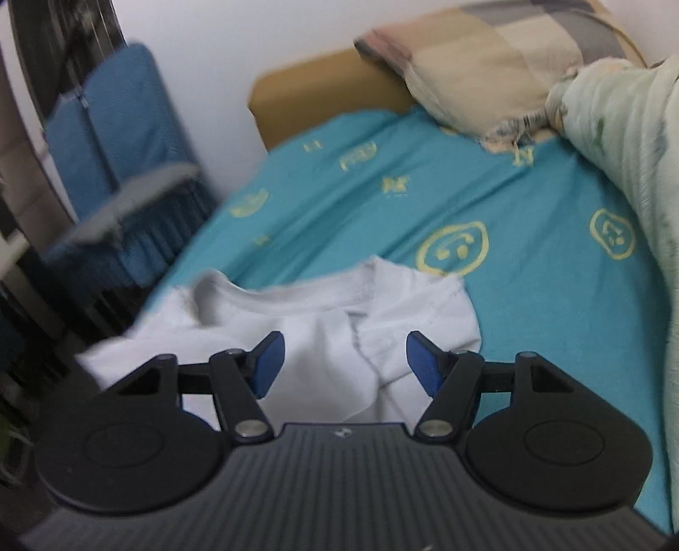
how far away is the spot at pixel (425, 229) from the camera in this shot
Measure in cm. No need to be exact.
30
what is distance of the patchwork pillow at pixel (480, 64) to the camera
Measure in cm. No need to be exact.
43
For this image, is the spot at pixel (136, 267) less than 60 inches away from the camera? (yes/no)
yes
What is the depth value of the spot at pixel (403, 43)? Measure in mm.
495
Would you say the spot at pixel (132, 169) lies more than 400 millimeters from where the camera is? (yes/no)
yes
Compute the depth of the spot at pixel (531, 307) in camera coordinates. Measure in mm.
204
